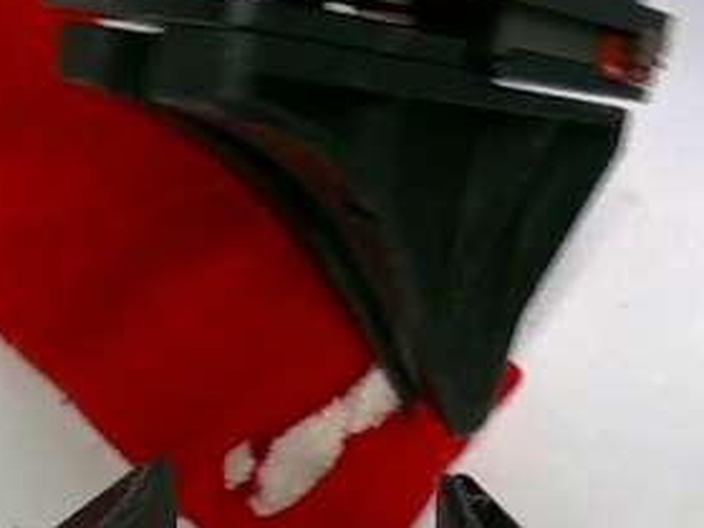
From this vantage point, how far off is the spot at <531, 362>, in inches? I'd say 10.6 in.
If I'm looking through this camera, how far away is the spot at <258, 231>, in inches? Looks like 9.7 in.
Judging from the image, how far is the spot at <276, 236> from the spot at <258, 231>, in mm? Estimated: 5 mm.
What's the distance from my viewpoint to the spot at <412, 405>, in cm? It's 23.2 cm away.
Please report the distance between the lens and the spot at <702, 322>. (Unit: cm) Somewhere near 29.5 cm.
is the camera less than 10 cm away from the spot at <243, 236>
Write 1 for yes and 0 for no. 0
